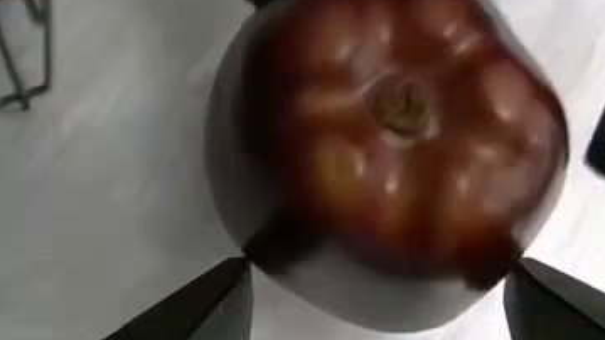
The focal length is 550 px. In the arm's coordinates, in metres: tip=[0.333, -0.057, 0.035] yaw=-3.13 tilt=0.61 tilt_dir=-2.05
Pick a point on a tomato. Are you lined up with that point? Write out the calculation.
Tomato: at (398, 120)
Where the gripper would land, going straight down: (382, 281)
Error right in the image: about -0.011 m, ignoring height (the point only appears right of the landing spot because of the viewpoint)
Error up in the image: about 0.023 m
Image right, in the arm's axes = (cos(yaw), sin(yaw)) = (cos(-3.13), sin(-3.13)) = (-1.000, -0.012)
Image up, in the arm's axes = (-sin(yaw), cos(yaw)) = (0.012, -1.000)
Move = error right * image right + error up * image up = -0.011 * (-1.000, -0.012) + 0.023 * (0.012, -1.000) = (0.011, -0.023) m
Goal = tip + move = (0.333, -0.057) + (0.011, -0.023) = (0.344, -0.080) m
Length of the move = sqrt(0.011^2 + (-0.023)^2) = 0.025 m
Lined up (within 0.02 m)? 0.025 >= 0.02, so no
